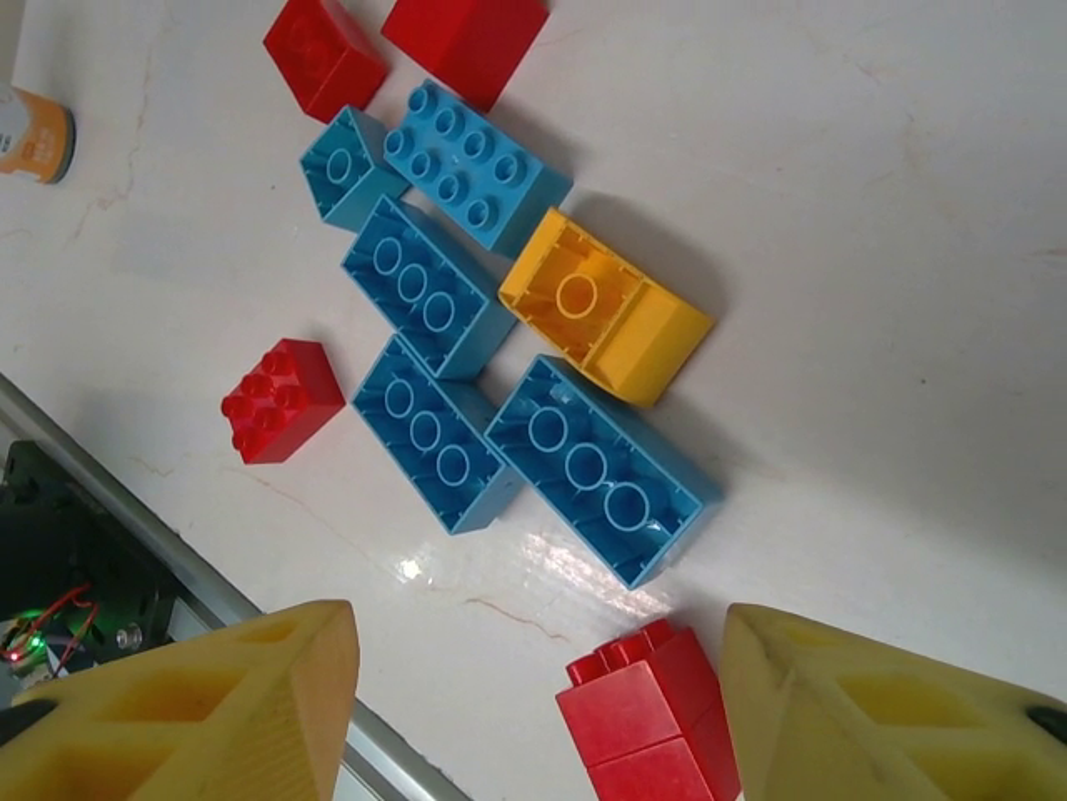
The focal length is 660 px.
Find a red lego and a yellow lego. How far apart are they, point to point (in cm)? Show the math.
Red lego: at (651, 718), depth ≈ 15.9 cm
Yellow lego: at (609, 317), depth ≈ 19.0 cm
Gap across the image ≈ 10.2 cm
Depth gap = 19.0 − 15.9 = 3.1 cm
Straight-line distance = √(gap across the image² + depth gap²) = √(10.2² + 3.1²) = 10.7 cm
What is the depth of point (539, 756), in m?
0.212
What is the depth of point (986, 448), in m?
0.150
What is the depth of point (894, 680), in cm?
7.1
